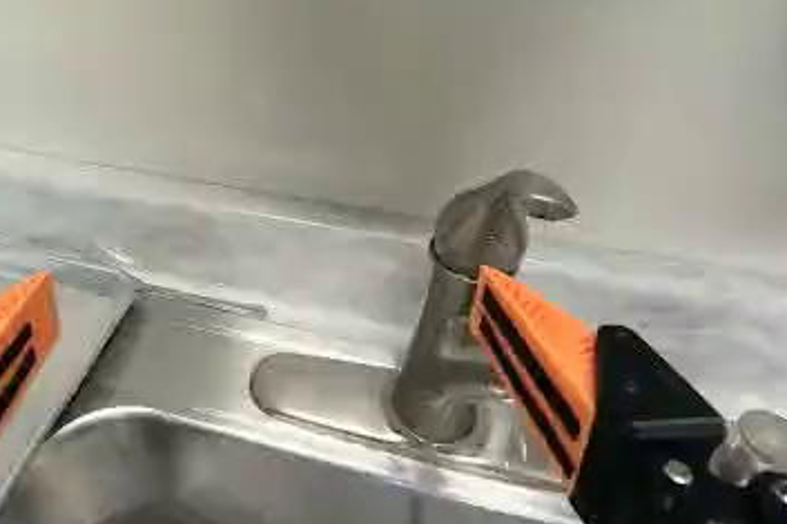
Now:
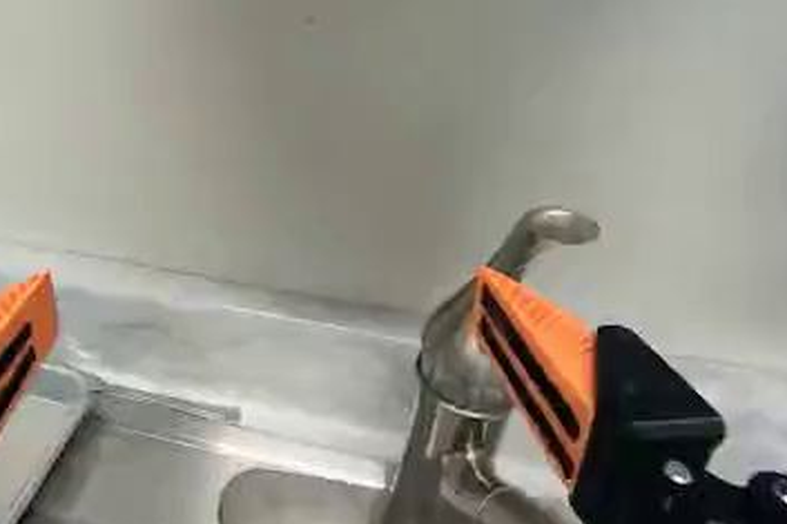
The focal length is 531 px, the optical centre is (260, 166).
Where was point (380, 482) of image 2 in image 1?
[390, 364]
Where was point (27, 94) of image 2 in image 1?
[76, 15]
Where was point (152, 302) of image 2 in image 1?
[189, 209]
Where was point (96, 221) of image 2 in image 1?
[137, 136]
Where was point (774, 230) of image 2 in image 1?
[758, 139]
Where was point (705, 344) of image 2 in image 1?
[690, 247]
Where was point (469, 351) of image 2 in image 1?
[474, 228]
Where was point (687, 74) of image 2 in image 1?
out of view
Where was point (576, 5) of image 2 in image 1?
out of view
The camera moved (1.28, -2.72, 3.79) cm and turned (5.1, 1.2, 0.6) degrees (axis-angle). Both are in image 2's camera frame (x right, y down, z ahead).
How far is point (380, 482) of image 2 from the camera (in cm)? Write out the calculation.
Match in image 1: (390, 364)
Lens distortion: small
Without the rotation = (390, 364) rotated by (-5.1, -1.2, -0.6) degrees = (385, 417)
Disparity in y = 417 - 482 = -65 px
Pixels from centre = 417 - 166 = 251 px
Depth = (focal length · move down - pixels from centre · move ahead) / disparity = (531 · (-2.72) - 251 · 3.79) / (-65) = (-1444.32 - 951.29) / (-65) = -2395.61 / (-65) = 36.9 cm
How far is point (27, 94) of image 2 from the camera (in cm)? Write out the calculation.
Match in image 1: (76, 15)
Lens distortion: small
Without the rotation = (76, 15) rotated by (-5.1, -1.2, -0.6) degrees = (66, 66)
Disparity in x = 66 - 27 = 39 px
Pixels from centre = 66 - 260 = -194 px
Depth = (focal length · move right - pixels from centre · move ahead) / disparity = (531 · 1.28 - (-194) · 3.79) / 39 = (679.68 - (-735.26)) / 39 = 1414.94 / 39 = 36.3 cm
